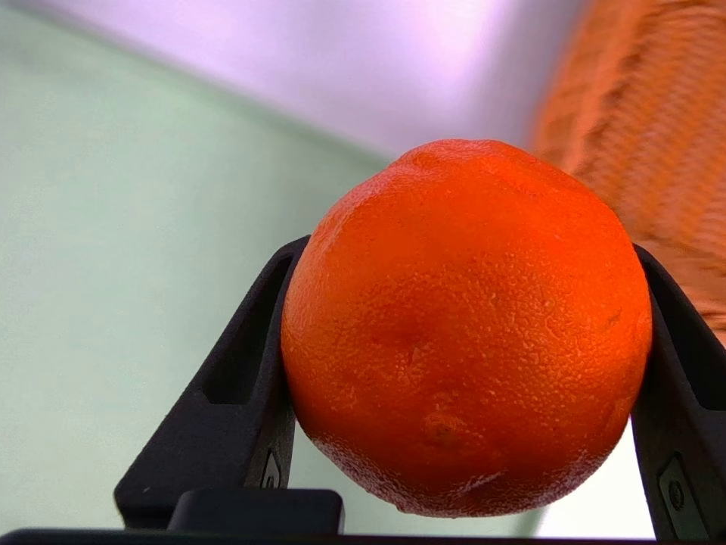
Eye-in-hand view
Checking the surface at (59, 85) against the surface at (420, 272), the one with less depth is the surface at (420, 272).
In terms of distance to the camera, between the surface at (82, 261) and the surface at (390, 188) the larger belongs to the surface at (82, 261).
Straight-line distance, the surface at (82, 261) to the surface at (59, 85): 3.6in.
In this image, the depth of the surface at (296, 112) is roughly 10.3in.
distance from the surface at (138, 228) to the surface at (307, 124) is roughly 4.1in
